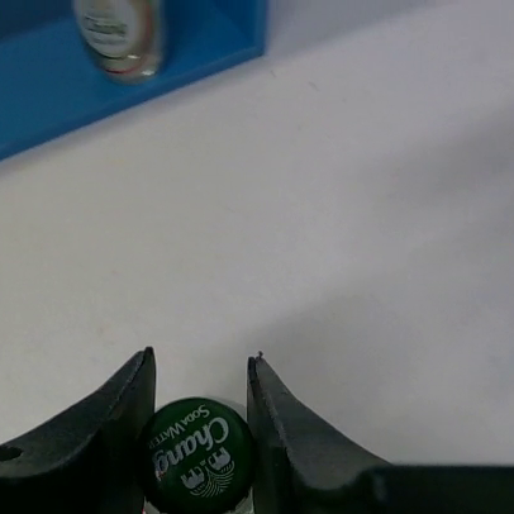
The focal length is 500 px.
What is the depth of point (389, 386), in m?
0.289
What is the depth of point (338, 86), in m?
0.401
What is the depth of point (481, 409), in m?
0.283
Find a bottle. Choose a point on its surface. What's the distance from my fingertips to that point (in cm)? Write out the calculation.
Where the fingertips would meet: pixel (203, 366), depth ≈ 14.9 cm
Bottle: pixel (122, 31), depth ≈ 33.8 cm
Forward = object depth - fingertip depth = 33.8 - 14.9 = 18.9 cm
Right of the fingertips ≈ -6.4 cm
Down from the fingertips ≈ -20.7 cm
Straight-line distance = √(forward² + right² + down²) = √(18.9² + (-6.4)² + (-20.7)²) = 28.8 cm
